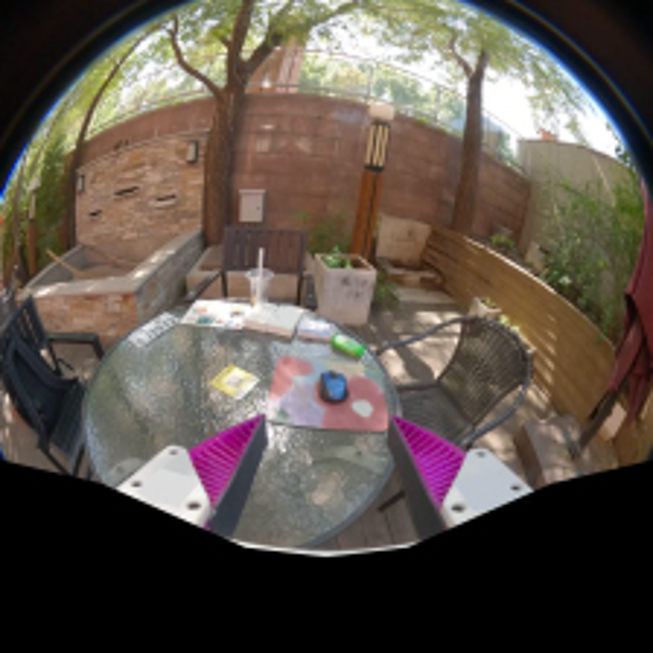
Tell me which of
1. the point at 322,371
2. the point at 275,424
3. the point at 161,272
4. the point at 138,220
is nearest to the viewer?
the point at 275,424

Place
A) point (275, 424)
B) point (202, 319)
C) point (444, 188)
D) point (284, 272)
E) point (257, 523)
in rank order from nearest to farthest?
point (257, 523) < point (275, 424) < point (202, 319) < point (284, 272) < point (444, 188)

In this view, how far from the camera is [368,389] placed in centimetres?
58.1

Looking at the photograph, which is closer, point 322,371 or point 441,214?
point 322,371

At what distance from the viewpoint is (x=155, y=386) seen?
0.479m

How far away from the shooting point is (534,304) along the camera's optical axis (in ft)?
5.883

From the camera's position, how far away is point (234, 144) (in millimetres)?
2554

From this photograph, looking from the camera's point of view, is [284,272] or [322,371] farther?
[284,272]

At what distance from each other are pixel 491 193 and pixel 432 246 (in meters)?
1.764

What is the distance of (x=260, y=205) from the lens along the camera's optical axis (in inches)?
118.04

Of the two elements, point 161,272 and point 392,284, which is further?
point 392,284

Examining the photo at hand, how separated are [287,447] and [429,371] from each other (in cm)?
162.2

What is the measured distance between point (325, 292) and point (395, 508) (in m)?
1.567

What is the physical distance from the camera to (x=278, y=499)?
1.092 ft

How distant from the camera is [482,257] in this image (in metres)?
2.466

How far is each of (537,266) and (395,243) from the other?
223.0cm

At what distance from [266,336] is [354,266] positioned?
5.641 feet

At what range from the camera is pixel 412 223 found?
3384 mm

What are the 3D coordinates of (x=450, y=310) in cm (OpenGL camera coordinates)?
(147.0, 18.1, -279.3)

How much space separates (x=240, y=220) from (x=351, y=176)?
1.629 m

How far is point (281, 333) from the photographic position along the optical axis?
2.344 ft

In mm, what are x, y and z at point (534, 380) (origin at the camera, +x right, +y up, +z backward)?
(2006, -529, -1784)

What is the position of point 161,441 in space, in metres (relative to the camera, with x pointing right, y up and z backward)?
(-0.314, -0.221, -0.370)
